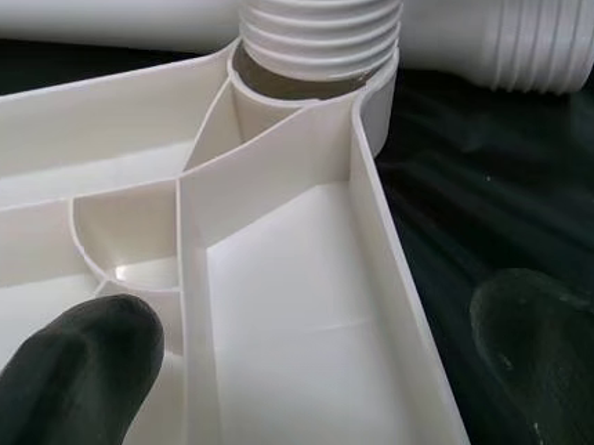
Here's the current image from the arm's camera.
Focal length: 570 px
Q: What is the distance between the camera and the point at (578, 44)? Use meters.
A: 0.203m.
Q: Could you estimate how far the point at (32, 241) is from the camera? Use meters.
A: 0.169m.
Q: Report the point-to-point distance between the point at (504, 333) and the point at (32, 241). Use meters.
A: 0.138m.
Q: Between the point at (328, 375) and the point at (560, 307), what's the distance? Use meters.
A: 0.080m.
Q: If I'm looking through this camera, how far away is the point at (504, 333)? Use meters.
A: 0.094m.
Q: If you measured straight from the point at (334, 143) to the point at (578, 44) with a ruler, what would you get? Use meters.
A: 0.096m.
Q: Please verify whether the lens is less than 0.033m from the point at (560, 307). Return a boolean.
A: False
